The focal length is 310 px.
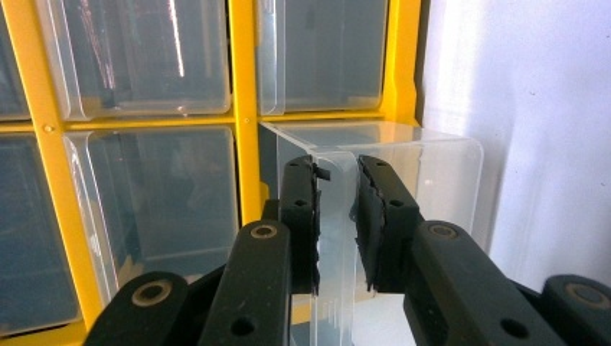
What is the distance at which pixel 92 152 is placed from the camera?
154mm

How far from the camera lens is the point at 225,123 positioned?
17.7 centimetres

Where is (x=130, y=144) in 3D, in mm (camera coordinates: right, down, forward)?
(-93, -15, 166)

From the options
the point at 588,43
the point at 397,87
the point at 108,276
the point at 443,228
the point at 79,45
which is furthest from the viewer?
the point at 397,87

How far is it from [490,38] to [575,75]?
1.78 inches

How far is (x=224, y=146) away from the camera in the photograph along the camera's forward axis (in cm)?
18.1

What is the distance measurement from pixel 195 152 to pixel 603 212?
0.185m

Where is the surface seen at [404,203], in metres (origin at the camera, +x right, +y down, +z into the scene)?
(0.024, 0.008, 0.077)

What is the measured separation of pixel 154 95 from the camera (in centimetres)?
16.3

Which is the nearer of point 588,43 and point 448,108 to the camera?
point 588,43

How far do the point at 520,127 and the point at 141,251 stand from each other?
21.0 centimetres

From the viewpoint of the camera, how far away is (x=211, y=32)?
0.163 meters

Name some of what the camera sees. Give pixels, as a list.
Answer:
- pulled-out drawer [434, 182]

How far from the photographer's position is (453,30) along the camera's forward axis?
173mm

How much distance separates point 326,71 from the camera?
0.610ft

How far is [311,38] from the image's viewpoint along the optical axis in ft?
0.582

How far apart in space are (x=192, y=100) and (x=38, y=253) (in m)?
0.121

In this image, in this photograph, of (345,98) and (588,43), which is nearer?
(588,43)
